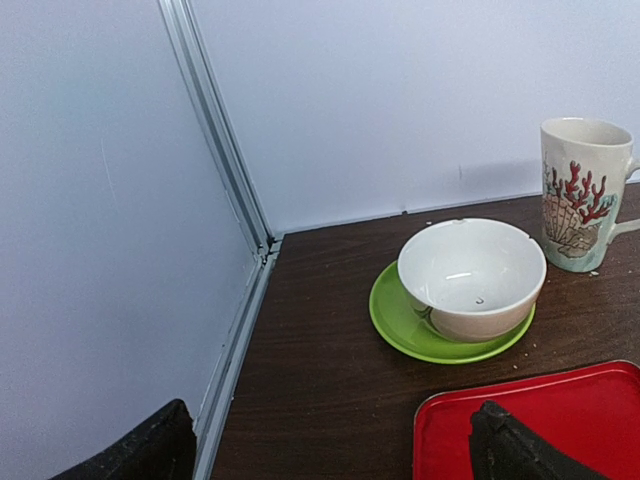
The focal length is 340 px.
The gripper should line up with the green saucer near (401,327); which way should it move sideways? right
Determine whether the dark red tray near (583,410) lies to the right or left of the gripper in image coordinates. right
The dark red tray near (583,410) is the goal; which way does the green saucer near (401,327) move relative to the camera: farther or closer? closer
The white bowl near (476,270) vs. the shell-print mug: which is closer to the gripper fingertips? the white bowl
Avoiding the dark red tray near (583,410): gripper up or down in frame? up
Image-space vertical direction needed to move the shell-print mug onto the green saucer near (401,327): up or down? down
